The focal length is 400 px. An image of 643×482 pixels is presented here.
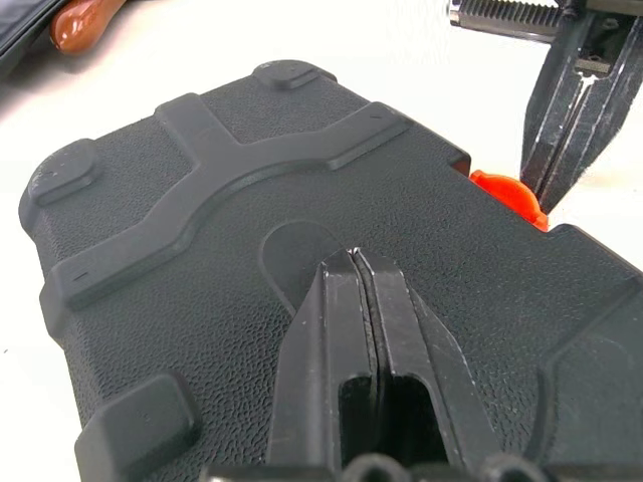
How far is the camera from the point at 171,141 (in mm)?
144

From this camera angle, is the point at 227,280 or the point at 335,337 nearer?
the point at 335,337

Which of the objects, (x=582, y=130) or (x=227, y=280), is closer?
(x=227, y=280)

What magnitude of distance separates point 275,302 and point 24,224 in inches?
4.34

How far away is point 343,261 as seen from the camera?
101 millimetres

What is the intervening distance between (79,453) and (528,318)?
4.63 inches

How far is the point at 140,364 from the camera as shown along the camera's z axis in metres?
0.099

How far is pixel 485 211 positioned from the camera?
128mm

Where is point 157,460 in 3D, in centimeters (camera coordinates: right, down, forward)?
(-3.5, 4.6, 8.2)

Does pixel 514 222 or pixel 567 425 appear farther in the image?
pixel 514 222

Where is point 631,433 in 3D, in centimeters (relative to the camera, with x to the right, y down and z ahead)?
(6.8, 4.2, 8.5)

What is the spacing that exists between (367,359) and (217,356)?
4.6cm

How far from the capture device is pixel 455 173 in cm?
14.0

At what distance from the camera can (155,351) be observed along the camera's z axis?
0.313 ft

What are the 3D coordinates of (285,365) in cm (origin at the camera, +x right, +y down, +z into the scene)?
(-0.6, 2.2, 7.1)

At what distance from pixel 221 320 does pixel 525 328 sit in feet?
0.261

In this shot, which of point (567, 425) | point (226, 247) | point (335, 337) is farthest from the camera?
point (226, 247)

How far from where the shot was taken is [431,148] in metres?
0.138

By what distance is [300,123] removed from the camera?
145 millimetres

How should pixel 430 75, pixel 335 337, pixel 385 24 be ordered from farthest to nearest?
pixel 385 24, pixel 430 75, pixel 335 337

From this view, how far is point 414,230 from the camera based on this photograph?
12.4cm

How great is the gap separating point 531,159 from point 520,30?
0.206ft
